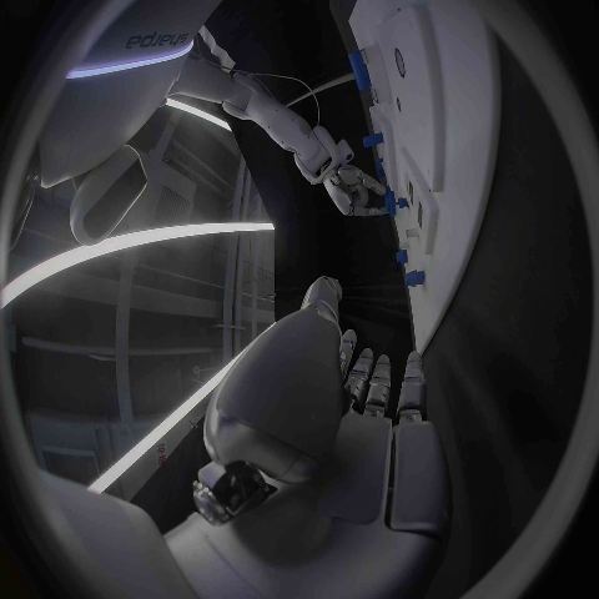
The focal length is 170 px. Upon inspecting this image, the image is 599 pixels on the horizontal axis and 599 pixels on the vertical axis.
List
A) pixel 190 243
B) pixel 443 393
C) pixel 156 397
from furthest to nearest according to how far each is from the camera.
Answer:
pixel 190 243 > pixel 156 397 > pixel 443 393

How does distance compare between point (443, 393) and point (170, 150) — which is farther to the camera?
point (170, 150)

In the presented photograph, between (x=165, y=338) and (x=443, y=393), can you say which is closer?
(x=443, y=393)

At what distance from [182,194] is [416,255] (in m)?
3.032

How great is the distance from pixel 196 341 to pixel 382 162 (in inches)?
96.92

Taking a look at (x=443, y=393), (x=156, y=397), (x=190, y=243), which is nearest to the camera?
(x=443, y=393)

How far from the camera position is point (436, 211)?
99mm

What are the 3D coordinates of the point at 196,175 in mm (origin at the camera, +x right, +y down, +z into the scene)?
(-1760, -1667, 2248)

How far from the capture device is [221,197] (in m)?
2.765

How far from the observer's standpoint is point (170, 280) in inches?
70.27

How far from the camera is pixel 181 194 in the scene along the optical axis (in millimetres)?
2065

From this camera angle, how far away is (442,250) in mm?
104

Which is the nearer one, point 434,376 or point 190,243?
point 434,376

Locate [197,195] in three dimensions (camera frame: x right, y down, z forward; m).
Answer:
(-1.726, -1.391, 2.326)

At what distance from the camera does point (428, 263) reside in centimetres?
14.0

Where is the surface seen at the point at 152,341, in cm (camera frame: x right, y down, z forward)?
(-173.4, 38.0, 152.2)

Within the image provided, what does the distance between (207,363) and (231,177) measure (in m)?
2.794

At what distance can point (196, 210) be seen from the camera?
2.335 meters

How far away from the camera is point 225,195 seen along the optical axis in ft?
9.283

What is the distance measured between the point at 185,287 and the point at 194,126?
236.3cm

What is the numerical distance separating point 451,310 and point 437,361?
60 mm

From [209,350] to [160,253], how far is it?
48.43 inches

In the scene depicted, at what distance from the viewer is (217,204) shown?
2.708 meters
